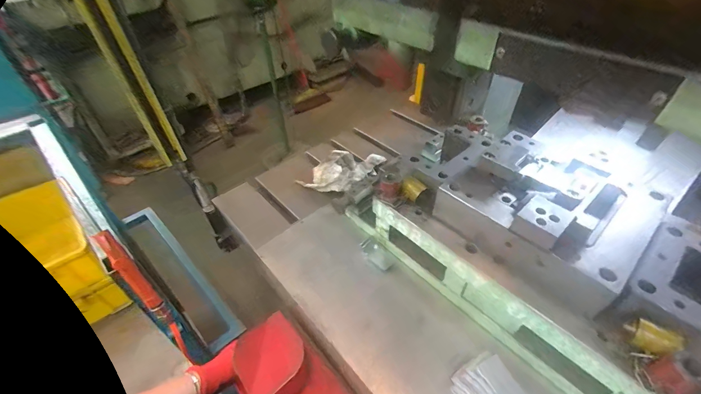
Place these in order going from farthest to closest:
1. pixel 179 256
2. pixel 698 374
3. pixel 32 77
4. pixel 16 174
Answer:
pixel 32 77 > pixel 179 256 > pixel 16 174 > pixel 698 374

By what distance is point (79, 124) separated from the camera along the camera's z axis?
1980 mm

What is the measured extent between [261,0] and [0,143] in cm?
136.5

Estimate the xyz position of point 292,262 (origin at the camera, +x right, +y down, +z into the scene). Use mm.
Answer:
(-124, 141, 686)

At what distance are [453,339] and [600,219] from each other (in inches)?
11.92

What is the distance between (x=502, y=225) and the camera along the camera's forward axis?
0.51 m

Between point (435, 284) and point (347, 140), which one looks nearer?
point (435, 284)

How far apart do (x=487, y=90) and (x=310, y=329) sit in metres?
0.85

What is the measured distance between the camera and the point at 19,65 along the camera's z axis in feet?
5.70

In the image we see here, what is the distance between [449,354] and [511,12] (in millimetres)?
507

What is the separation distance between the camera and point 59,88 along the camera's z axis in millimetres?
1808

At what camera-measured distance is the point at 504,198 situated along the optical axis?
1.755 feet

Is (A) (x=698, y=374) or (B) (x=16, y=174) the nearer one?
(A) (x=698, y=374)

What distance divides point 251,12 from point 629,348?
211.7 centimetres

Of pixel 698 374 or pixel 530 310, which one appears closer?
pixel 698 374

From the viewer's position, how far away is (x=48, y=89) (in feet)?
6.12

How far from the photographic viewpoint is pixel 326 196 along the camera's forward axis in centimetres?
82.4

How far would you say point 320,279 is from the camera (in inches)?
26.07

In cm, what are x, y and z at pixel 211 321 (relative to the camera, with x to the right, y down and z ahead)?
(-80.1, 71.6, 183.9)

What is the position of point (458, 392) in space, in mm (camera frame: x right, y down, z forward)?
(167, 302, 493)

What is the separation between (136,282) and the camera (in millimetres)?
474

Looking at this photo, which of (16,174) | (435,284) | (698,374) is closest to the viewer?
(698,374)

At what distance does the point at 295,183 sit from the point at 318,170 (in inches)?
2.75
